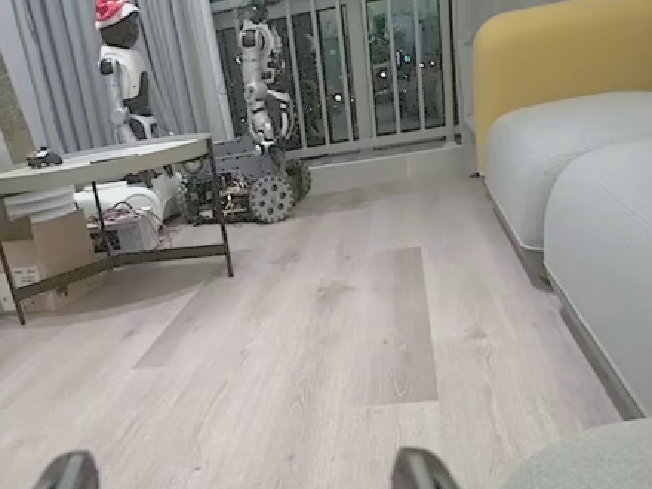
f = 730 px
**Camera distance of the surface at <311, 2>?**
3.96 meters.

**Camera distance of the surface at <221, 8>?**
3.93 meters.

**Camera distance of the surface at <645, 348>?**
1.03 meters.

